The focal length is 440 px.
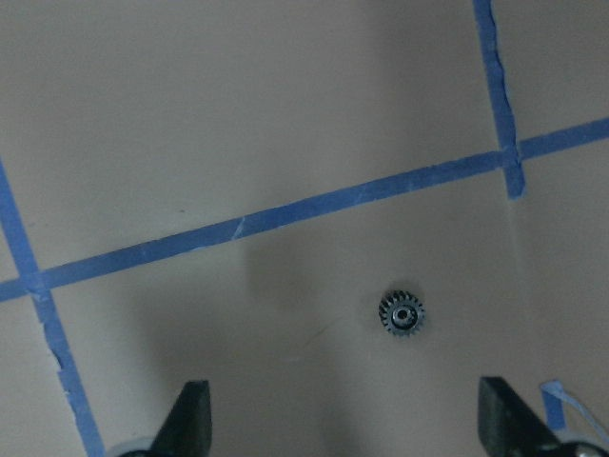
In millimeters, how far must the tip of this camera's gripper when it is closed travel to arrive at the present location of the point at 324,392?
79

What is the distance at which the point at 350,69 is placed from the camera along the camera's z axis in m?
0.211

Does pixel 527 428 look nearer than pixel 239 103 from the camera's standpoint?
Yes

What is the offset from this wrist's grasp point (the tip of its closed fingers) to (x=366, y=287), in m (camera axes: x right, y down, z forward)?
(0.018, -0.028, 0.066)

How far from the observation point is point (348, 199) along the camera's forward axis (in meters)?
0.220

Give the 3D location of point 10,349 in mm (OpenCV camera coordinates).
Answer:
(-150, 61, 223)

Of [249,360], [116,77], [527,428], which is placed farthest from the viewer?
[249,360]

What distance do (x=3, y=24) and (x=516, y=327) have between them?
292 millimetres

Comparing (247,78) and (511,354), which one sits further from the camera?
(511,354)

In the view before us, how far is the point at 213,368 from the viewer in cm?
22.9

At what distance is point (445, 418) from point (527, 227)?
111mm

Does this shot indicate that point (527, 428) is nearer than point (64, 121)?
Yes

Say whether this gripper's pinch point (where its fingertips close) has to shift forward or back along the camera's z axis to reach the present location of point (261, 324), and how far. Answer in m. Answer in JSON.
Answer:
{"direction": "forward", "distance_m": 0.066}

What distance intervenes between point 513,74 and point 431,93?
41mm

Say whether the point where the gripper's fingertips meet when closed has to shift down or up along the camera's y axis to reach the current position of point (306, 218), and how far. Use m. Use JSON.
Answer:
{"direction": "up", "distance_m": 0.063}

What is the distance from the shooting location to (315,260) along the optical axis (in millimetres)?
223

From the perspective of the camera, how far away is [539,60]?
0.215 m

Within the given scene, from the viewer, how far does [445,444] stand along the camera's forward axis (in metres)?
0.241

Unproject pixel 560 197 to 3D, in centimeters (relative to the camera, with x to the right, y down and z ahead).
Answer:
(12.9, -1.7, 22.5)

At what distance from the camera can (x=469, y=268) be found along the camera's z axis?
22.8 cm

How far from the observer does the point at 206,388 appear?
0.142m

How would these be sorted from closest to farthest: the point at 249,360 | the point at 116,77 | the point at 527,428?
the point at 527,428 < the point at 116,77 < the point at 249,360

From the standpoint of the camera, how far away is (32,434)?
0.752 ft

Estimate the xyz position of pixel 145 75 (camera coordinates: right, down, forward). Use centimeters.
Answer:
(-7.6, -7.3, 20.7)

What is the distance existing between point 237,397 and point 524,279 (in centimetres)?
16.2

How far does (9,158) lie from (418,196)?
0.198 m

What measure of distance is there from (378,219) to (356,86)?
0.215ft
